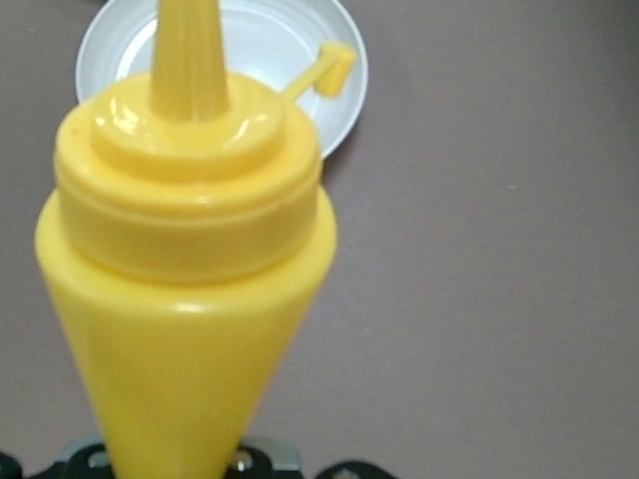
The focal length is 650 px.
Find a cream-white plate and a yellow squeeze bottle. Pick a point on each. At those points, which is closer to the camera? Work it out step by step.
Cream-white plate: pixel (279, 15), depth ≈ 48.2 cm
Yellow squeeze bottle: pixel (187, 234), depth ≈ 7.8 cm
Compare the depths: 7.8 < 48.2
Closer to the camera: yellow squeeze bottle
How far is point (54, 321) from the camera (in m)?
0.392
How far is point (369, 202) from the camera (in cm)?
42.7
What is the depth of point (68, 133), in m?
0.084
